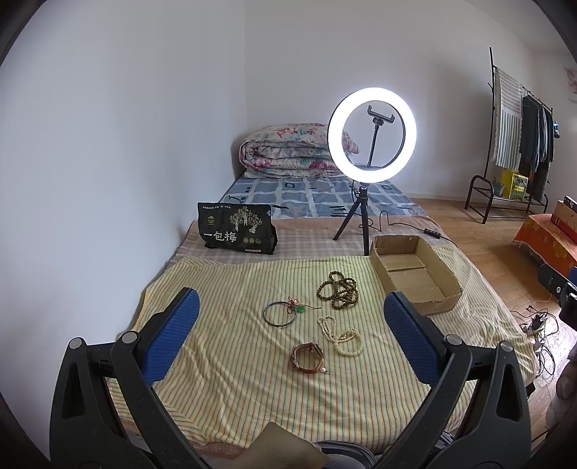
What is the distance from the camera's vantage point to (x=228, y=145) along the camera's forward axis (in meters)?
1.224

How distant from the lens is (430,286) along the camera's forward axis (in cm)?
48.0

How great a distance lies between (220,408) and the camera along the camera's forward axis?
10.17 inches

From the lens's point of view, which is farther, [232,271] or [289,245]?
[289,245]

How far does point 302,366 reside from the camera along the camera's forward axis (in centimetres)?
34.4

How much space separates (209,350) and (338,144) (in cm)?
53.0

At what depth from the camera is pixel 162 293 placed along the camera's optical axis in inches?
18.84

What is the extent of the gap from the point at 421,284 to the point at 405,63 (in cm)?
189.1

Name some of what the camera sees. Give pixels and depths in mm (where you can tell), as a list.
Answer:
- striped bed cover (224, 360): 346 mm
- brown leather bracelet (307, 358)
- cardboard box (415, 272): 535 mm

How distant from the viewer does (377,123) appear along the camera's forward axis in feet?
1.567

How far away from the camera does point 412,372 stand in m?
0.298

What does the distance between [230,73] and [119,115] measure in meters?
1.022

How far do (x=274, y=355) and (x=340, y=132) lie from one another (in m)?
0.498

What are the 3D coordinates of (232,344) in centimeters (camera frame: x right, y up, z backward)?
(-11.1, -22.8, -38.0)

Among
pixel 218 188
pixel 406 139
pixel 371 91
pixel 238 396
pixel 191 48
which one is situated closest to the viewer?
pixel 238 396

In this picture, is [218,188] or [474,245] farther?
[474,245]

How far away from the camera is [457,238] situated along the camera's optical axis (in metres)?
1.282

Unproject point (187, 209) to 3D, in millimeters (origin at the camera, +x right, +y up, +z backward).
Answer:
(-374, 65, -755)
